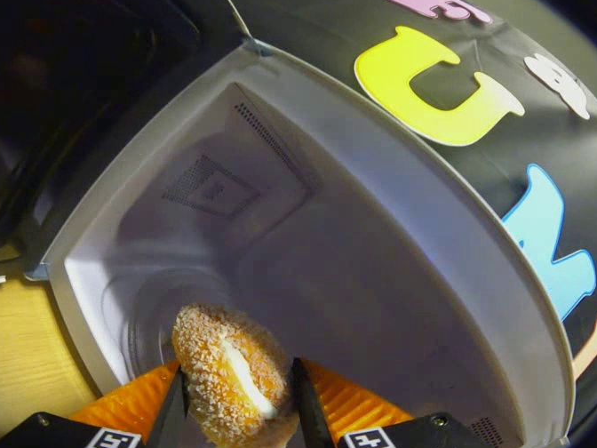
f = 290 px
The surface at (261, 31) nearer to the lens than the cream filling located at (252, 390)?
No
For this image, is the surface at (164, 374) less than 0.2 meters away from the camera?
Yes
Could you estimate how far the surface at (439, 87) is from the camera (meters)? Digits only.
0.471
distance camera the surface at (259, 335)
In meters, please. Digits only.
0.126
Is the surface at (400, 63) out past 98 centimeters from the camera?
No
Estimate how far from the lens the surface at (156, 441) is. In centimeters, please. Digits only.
5.4
